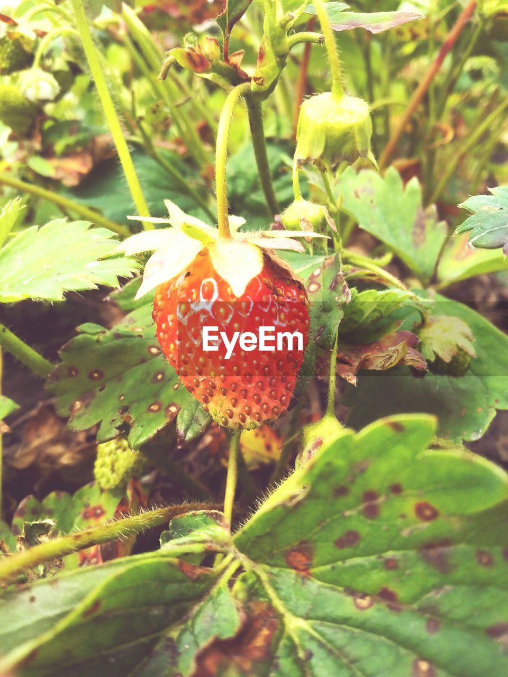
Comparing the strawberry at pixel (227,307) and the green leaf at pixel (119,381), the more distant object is the green leaf.
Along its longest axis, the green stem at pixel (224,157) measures 2.5 centimetres.
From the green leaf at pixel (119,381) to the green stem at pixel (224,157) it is 5.0 centimetres.
